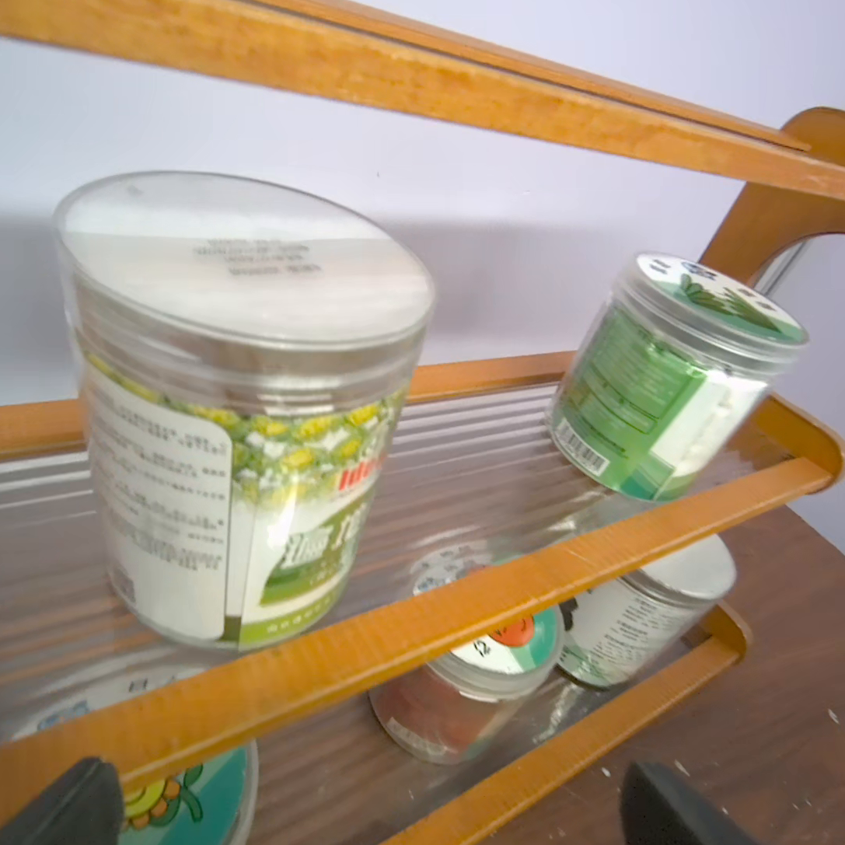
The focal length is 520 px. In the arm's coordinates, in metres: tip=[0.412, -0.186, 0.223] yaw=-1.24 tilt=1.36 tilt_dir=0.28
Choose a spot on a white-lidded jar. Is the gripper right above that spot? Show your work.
White-lidded jar: at (623, 621)
Going straight down, the gripper lands: below the image
Error right in the image ≈ 0.184 m
Error up in the image ≈ 0.145 m
Image right, in the arm's axes = (cos(yaw), sin(yaw)) = (cos(-1.24), sin(-1.24)) = (0.325, -0.946)
Image up, in the arm's axes = (-sin(yaw), cos(yaw)) = (0.946, 0.325)
Move = error right × image right + error up × image up = 0.184 × (0.325, -0.946) + 0.145 × (0.946, 0.325) = (0.197, -0.127) m
Goal = tip + move = (0.412, -0.186) + (0.197, -0.127) = (0.609, -0.313) m
Distance to move = √(0.197² + (-0.127)²) = 0.234 m
Lined up (within 0.02 m)? 0.234 ≥ 0.02, so no
